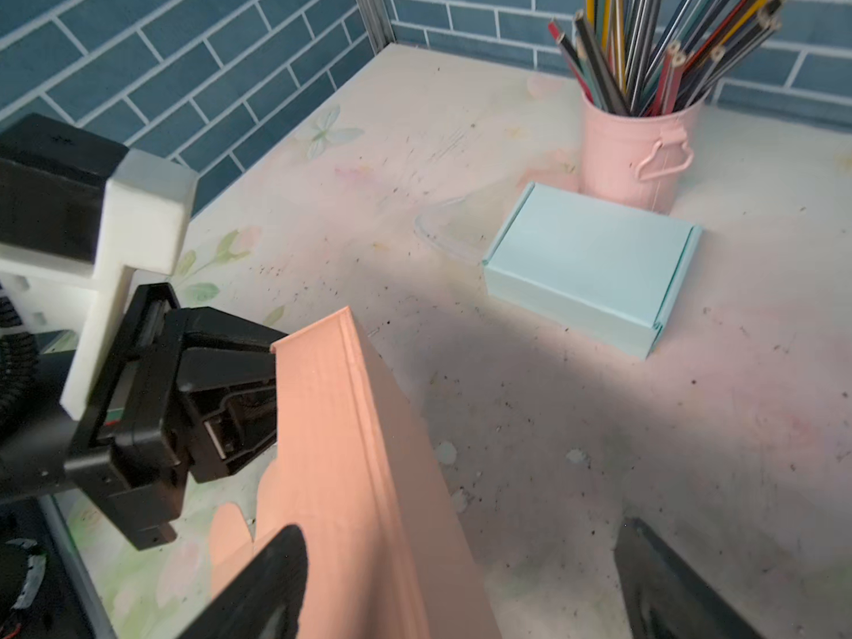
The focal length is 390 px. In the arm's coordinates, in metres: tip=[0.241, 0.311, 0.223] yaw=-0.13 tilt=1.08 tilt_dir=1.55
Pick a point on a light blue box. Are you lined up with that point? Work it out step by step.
Light blue box: at (586, 260)
Spot straight below the gripper: (519, 580)
Error right in the picture: about 0.082 m
Error up in the picture: about 0.208 m
Picture right, in the arm's axes = (cos(yaw), sin(yaw)) = (cos(-0.13), sin(-0.13)) = (0.992, -0.130)
Picture up, in the arm's axes = (-sin(yaw), cos(yaw)) = (0.130, 0.992)
Move = error right * picture right + error up * picture up = 0.082 * (0.992, -0.130) + 0.208 * (0.130, 0.992) = (0.108, 0.196) m
Target = tip + move = (0.241, 0.311) + (0.108, 0.196) = (0.349, 0.507) m
Distance to move = sqrt(0.108^2 + 0.196^2) = 0.224 m
Lined up (within 0.02 m)? 0.224 >= 0.02, so no
